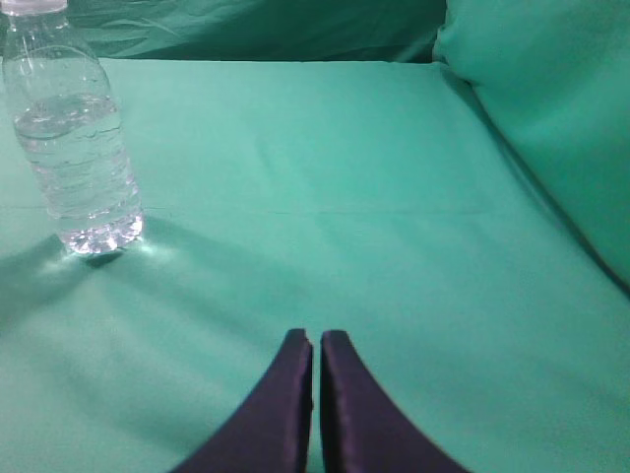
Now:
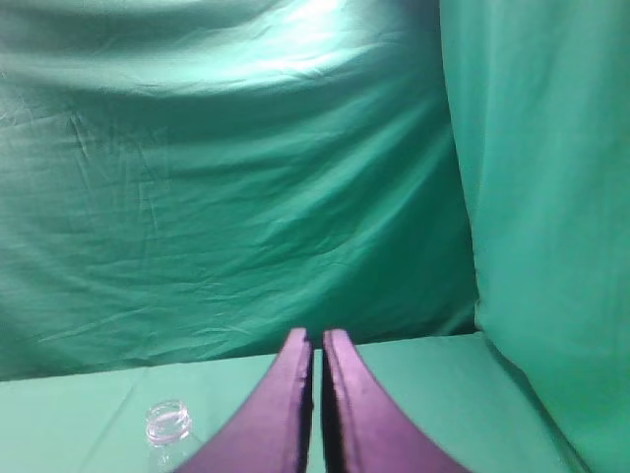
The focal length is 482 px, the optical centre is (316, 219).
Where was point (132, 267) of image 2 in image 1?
out of view
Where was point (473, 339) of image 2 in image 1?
[430, 68]
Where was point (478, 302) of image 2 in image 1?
[443, 27]
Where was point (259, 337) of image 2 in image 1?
[186, 39]
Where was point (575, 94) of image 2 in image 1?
out of view
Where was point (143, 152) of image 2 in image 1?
out of view
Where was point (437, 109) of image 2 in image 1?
out of view
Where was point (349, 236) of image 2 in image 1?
out of view
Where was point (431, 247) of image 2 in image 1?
out of view
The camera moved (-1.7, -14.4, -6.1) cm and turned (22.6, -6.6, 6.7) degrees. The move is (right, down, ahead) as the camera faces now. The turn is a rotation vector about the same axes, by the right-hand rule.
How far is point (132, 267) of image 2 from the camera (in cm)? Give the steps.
Match in image 1: out of view, so can't triangulate
Estimated depth ≈ 78.2 cm
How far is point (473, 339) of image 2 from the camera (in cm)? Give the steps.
Match in image 1: (430, 68)
Lens distortion: small
Without the rotation = (430, 68) rotated by (-22.6, 6.6, -6.7) degrees = (477, 246)
Disparity in y = 246 - 339 = -93 px
Pixels from centre = 246 - 219 = 27 px
Depth = (focal length * move down - pixels from centre * move ahead) / disparity = (482 * (-14.4) - 27 * (-6.1)) / (-93) = (-6940.8 - (-164.7)) / (-93) = -6776.1 / (-93) = 72.9 cm
